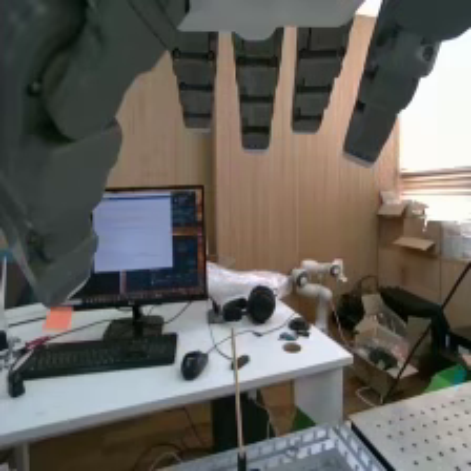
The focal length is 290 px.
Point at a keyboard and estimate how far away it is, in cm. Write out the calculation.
Location: (49, 360)
Endpoints: (25, 363), (175, 347)
Span in the image = √((175 − 25)² + (363 − 347)²) = 151 px
Real span ≈ 42.7 cm
Distance = focal length × real span / span in the image = 290 × 42.7 / 151 = 82.0 cm
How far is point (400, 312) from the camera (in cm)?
227.3
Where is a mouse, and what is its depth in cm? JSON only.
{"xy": [194, 364], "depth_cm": 76.8}
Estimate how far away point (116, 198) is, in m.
1.02
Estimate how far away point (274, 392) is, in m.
1.99
